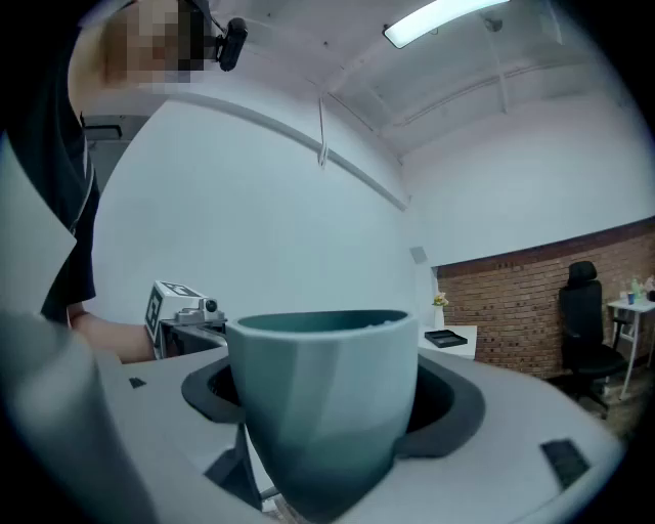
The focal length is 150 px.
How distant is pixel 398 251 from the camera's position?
1400 mm

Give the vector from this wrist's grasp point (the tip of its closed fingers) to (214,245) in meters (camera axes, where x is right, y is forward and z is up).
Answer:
(-0.421, 0.396, 0.120)

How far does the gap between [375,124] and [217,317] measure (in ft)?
7.381

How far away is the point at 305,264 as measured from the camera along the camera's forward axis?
0.749 metres

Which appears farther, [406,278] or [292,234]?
[406,278]

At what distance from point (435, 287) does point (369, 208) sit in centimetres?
118.3

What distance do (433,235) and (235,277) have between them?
6.103ft

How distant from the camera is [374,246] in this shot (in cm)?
114.2

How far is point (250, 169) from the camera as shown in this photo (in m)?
0.619

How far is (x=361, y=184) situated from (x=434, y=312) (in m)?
1.469

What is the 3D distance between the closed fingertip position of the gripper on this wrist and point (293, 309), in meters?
0.607

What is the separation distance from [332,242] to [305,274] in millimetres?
263

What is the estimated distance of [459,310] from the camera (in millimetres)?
1340

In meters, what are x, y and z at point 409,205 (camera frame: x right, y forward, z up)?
(0.951, 1.614, 0.672)

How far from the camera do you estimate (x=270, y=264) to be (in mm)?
640

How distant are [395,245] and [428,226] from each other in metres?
0.605

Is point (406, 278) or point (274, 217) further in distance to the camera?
point (406, 278)

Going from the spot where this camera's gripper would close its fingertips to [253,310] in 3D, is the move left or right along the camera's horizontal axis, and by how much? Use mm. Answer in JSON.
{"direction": "left", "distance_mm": 292}

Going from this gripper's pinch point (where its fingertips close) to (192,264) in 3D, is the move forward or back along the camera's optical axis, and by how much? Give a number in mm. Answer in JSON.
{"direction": "forward", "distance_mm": 339}

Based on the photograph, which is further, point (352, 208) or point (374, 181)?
point (374, 181)

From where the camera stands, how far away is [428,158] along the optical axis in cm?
155.3

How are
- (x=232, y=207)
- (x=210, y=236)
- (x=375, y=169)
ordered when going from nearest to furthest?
(x=210, y=236)
(x=232, y=207)
(x=375, y=169)

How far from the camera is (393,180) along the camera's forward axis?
5.002 ft

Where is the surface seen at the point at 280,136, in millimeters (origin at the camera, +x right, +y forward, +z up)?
(-282, 749, 755)

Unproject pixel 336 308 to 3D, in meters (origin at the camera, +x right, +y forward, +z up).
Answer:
(0.044, 0.824, -0.251)

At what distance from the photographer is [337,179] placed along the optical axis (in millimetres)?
998

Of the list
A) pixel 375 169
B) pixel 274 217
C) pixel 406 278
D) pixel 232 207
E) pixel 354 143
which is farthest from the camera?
pixel 406 278
